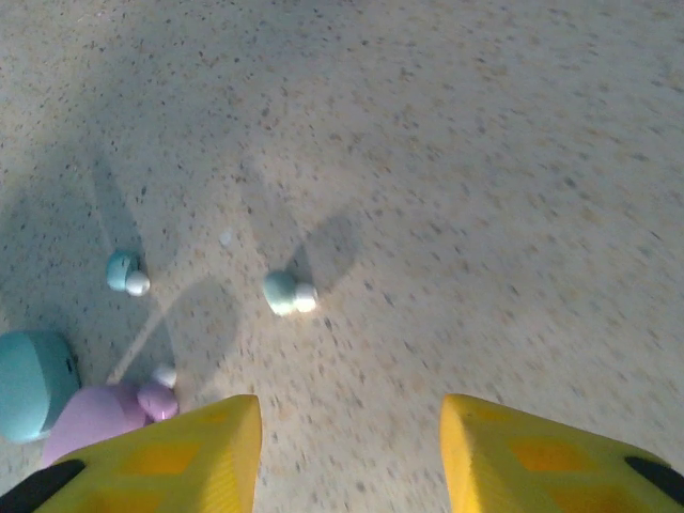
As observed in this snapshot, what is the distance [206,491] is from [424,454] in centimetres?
14.2

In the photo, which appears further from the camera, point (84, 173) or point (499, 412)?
point (84, 173)

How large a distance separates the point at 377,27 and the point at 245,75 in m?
0.077

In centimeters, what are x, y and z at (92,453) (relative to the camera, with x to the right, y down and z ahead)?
(-4.0, 3.1, 6.6)

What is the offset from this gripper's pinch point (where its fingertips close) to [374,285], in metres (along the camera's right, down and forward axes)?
(0.013, -0.023, 0.103)

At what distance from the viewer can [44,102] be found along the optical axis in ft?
0.904

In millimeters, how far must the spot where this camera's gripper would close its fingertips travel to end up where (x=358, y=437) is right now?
107

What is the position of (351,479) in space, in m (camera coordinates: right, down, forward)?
(0.003, 0.099, 0.188)

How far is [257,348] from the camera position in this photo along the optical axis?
0.209 m

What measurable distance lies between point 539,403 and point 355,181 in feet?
0.419

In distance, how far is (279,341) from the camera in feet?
0.677

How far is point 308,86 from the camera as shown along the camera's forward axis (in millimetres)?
220

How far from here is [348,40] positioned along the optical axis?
0.216m

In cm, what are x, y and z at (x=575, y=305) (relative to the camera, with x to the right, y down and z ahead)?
(9.6, 1.8, 17.1)

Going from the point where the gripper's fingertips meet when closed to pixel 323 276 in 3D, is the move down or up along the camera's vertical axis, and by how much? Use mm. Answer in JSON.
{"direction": "up", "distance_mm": 27}

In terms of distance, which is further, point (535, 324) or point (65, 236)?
point (65, 236)

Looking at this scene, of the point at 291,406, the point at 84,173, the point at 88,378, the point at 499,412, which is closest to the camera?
the point at 499,412

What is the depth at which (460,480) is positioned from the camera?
0.079m

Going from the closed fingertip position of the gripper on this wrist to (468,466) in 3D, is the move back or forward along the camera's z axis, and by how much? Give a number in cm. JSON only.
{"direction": "back", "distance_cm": 2.0}

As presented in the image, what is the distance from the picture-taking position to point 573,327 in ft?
0.559

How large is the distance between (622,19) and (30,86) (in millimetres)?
349

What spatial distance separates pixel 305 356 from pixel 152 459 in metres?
0.131

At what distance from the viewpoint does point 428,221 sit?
0.633 ft

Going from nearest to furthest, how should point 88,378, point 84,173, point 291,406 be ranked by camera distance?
1. point 291,406
2. point 88,378
3. point 84,173

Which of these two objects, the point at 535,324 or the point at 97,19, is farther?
the point at 97,19

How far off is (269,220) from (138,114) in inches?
4.50

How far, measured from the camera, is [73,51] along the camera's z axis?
27.4cm
